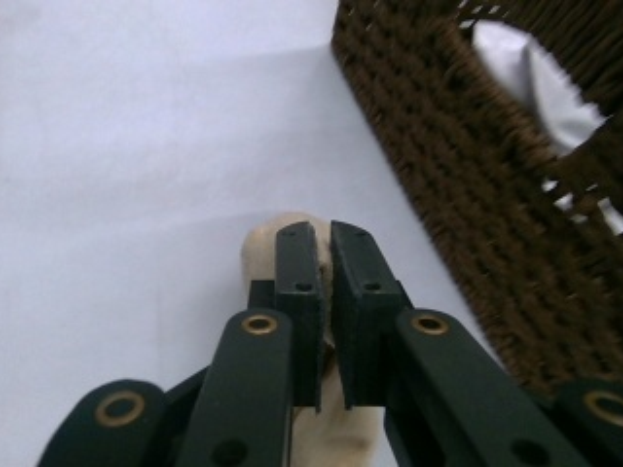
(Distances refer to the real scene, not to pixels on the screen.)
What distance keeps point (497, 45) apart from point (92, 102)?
240mm

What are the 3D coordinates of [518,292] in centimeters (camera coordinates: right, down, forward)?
(7.8, 2.2, 16.5)

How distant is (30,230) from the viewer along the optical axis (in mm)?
176

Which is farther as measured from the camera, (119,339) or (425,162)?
(425,162)

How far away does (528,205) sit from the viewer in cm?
15.4

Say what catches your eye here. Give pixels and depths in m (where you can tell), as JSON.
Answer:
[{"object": "basket wall", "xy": [526, 244], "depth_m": 0.158}, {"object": "sock", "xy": [263, 250]}]

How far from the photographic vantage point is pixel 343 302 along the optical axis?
0.292 feet

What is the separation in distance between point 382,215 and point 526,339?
0.08 m

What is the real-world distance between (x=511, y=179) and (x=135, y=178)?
163mm

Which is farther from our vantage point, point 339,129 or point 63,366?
point 339,129

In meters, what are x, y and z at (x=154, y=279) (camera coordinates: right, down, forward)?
(-0.067, 0.020, 0.176)

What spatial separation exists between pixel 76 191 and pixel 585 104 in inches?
7.87

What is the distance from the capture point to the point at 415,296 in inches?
7.60

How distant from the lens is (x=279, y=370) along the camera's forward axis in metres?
0.06

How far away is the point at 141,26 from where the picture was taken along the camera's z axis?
25.9cm

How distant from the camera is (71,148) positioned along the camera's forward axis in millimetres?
202

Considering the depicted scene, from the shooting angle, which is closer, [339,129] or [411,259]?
[411,259]

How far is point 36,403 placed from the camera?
143 mm
